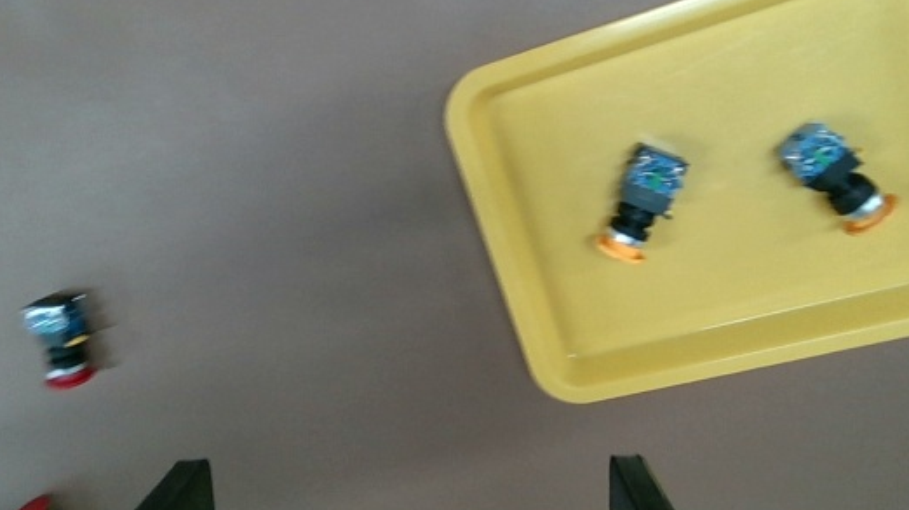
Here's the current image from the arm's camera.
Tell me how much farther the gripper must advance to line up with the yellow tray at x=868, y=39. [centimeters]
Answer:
28.1 cm.
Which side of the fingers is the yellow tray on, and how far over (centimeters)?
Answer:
27.7 cm to the right.
